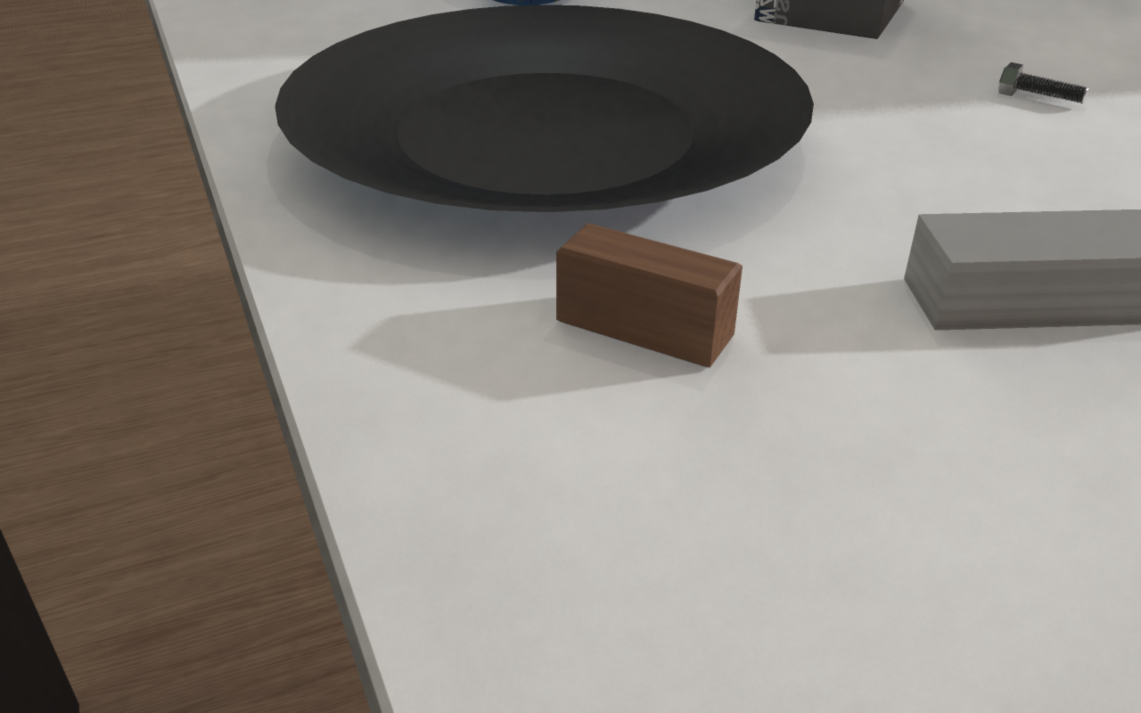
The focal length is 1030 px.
Of the two, the block at (x=648, y=293) and the plate at (x=544, y=108), the farther is the plate.
The distance separating the bolt at (x=1038, y=85) and the plate at (x=544, y=108) is roughly 0.219 m.
The range from the camera to the surface at (x=650, y=102) is 0.447 m.
From the block at (x=648, y=293) to the surface at (x=109, y=208) it is 1.971 m.
Of the bolt at (x=1038, y=85) and the surface at (x=109, y=208), the camera is farther from the surface at (x=109, y=208).
